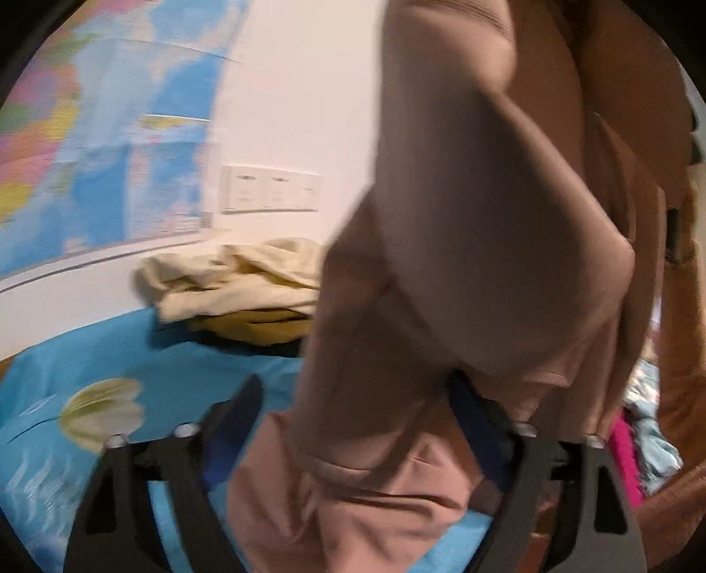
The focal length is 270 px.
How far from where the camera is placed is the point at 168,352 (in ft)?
0.938

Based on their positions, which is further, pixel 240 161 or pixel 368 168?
pixel 368 168

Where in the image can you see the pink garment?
(463, 265)

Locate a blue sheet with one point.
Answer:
(66, 397)

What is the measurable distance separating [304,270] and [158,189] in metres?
0.240

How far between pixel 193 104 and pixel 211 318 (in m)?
0.302

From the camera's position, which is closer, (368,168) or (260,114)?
(260,114)

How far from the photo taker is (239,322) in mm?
298

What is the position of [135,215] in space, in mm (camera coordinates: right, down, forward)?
(-288, -112, 261)

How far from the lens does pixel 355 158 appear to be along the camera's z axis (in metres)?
0.571

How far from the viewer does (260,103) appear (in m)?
0.337

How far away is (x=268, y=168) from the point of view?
407mm

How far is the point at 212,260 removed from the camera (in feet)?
0.987

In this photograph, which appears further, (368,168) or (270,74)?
(368,168)

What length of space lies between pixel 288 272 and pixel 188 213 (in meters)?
0.181

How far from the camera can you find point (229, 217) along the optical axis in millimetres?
387

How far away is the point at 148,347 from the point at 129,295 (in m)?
0.080

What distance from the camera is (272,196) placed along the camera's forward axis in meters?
0.439

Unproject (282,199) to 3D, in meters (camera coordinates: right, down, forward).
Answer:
(-0.128, -0.181, 0.459)
